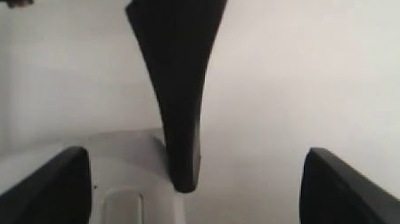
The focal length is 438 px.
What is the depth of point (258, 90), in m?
0.189
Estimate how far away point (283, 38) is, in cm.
20.3
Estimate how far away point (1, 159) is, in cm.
15.5
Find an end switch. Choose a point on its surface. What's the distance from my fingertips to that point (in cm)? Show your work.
Where the fingertips would meet: pixel (195, 201), depth ≈ 12.0 cm
End switch: pixel (123, 221), depth ≈ 13.7 cm
Ahead = object depth − fingertip depth = 13.7 − 12.0 = 1.7 cm
Right of the fingertips ≈ -2.2 cm
Down from the fingertips ≈ 1.1 cm
Total distance = √(ahead² + right² + down²) = √(1.7² + (-2.2)² + 1.1²) = 3.0 cm
